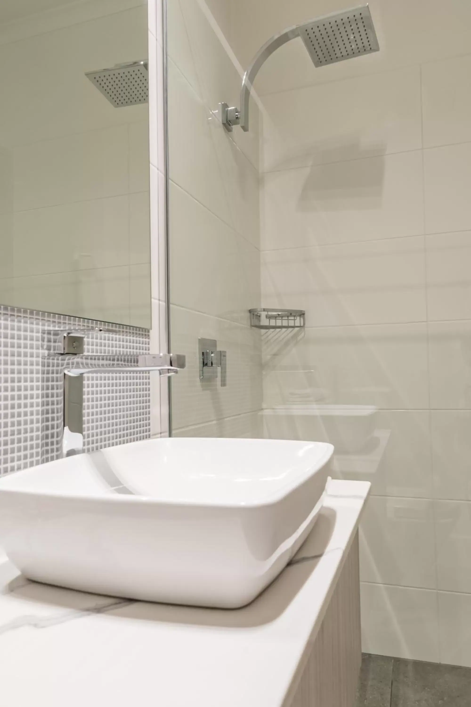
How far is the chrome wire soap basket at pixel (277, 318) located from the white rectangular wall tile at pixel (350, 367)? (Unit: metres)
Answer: My estimate is 0.3 m.
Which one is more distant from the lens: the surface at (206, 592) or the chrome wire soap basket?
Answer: The chrome wire soap basket is further.
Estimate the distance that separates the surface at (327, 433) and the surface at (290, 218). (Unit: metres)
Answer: Straight line: 0.8 m.
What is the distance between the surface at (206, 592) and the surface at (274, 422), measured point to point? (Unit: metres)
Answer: Best guess: 1.3 m.
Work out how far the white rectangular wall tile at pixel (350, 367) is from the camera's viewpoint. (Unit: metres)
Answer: Roughly 2.7 m from the viewpoint.
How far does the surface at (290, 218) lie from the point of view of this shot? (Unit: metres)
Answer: 2.7 m or so.
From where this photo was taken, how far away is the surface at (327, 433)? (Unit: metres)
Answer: Roughly 2.7 m.
